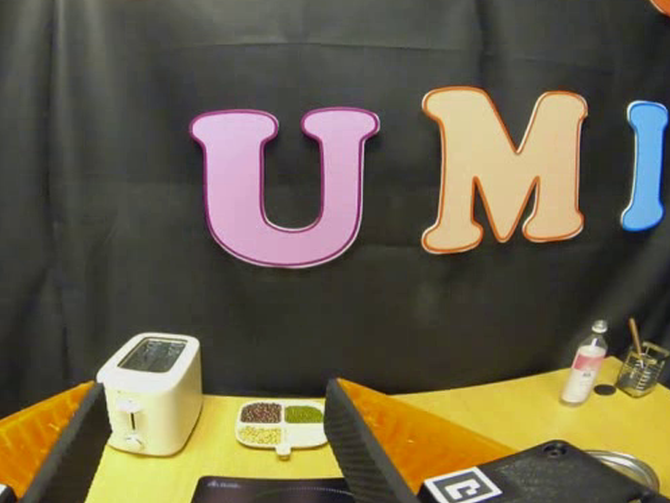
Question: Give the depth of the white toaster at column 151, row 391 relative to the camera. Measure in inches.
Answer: 19.6

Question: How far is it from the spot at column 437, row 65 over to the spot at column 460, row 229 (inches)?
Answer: 12.2

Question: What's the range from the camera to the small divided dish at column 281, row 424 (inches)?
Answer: 25.9

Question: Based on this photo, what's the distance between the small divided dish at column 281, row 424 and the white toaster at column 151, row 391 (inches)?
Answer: 9.7

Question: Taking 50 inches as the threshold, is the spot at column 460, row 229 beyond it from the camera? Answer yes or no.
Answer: No.

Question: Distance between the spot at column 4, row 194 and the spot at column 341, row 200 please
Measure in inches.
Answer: 22.5

